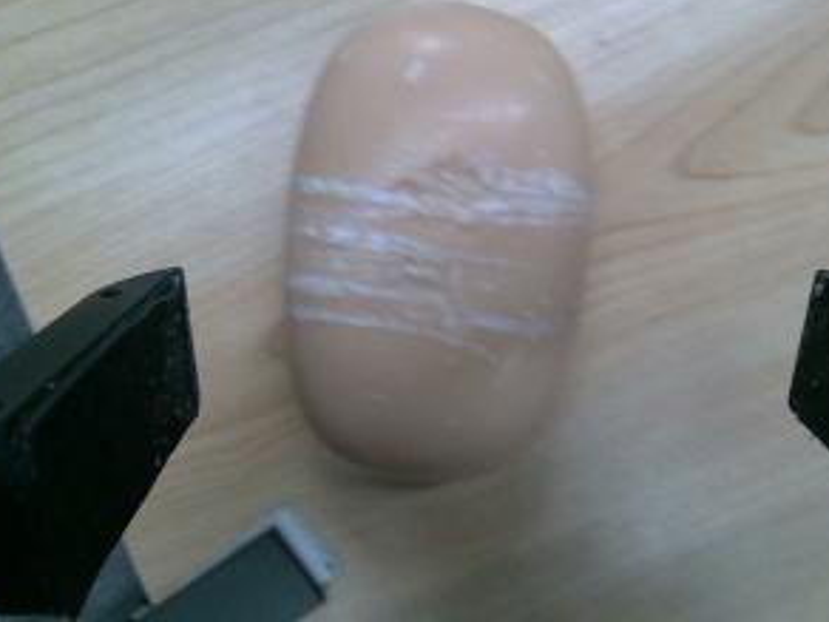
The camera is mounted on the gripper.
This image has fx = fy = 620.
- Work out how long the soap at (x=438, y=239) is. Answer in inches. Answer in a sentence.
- Lengthwise, the soap at (x=438, y=239) comes in at around 3.5 inches.
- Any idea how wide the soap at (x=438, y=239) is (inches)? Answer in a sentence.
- The span of the soap at (x=438, y=239) from edge to edge is 2.2 inches.
